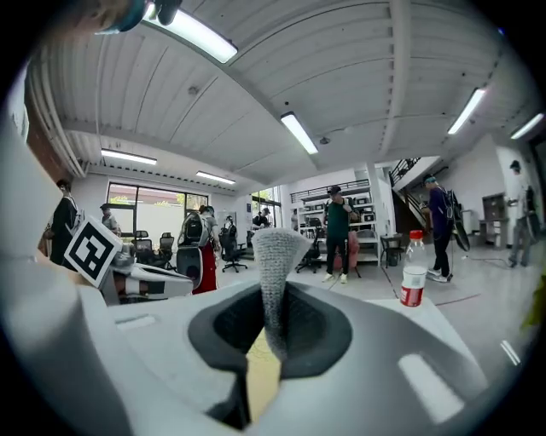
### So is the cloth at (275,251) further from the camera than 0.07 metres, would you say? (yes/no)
Yes

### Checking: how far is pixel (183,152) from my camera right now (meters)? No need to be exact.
~2.2 metres

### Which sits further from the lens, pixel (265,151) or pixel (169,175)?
Pixel (169,175)

